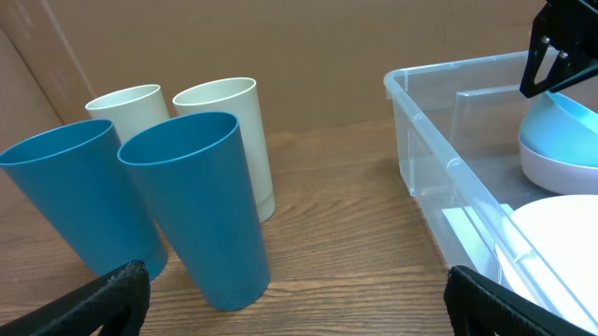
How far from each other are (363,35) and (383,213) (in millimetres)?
335

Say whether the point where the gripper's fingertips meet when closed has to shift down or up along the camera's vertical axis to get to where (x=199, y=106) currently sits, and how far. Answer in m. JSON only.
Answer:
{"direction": "up", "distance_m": 0.093}

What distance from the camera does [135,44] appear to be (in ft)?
1.81

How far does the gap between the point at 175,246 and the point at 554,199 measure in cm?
34.2

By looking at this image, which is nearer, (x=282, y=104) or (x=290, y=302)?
(x=290, y=302)

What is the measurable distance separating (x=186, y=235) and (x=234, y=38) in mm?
425

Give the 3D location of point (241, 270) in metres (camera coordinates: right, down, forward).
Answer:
(-0.050, 0.086, 0.259)

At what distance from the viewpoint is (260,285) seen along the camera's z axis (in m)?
0.29

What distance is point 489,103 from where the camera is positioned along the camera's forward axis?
15.22 inches

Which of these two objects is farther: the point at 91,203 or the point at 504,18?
the point at 504,18

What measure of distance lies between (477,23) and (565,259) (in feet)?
1.41

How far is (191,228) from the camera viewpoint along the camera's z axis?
220 millimetres

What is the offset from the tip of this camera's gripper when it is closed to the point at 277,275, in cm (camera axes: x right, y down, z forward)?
(-2.1, 7.5, 21.3)

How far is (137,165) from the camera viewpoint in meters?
0.19

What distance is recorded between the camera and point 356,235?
33.8 centimetres

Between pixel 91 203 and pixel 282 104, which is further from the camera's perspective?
pixel 282 104

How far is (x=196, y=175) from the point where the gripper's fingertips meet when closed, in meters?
0.13

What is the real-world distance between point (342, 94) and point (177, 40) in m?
0.32

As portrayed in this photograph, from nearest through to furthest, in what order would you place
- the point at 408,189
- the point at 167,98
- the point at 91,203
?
1. the point at 91,203
2. the point at 408,189
3. the point at 167,98

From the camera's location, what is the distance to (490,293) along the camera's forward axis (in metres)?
0.07

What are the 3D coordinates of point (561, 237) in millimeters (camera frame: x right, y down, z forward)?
(228, 60, 262)

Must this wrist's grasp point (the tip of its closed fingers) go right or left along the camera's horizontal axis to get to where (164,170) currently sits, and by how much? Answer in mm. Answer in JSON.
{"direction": "left", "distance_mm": 85}

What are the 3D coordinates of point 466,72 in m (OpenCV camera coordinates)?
(0.205, -0.119, 0.369)

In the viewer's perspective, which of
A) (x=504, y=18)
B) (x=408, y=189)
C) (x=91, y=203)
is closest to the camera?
(x=91, y=203)

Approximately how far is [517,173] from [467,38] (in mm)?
279

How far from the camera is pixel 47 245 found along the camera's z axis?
1.384 ft

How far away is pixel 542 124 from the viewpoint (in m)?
0.32
